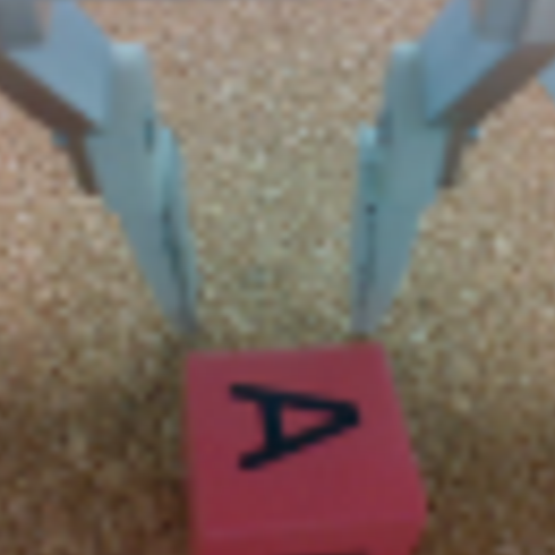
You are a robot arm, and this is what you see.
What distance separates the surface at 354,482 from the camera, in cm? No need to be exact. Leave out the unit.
14
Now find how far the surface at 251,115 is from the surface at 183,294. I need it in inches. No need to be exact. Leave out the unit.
4
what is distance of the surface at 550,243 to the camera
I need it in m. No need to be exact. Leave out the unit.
0.23
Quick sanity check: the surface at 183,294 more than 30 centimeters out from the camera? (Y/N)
N.
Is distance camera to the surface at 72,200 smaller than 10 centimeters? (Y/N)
N.
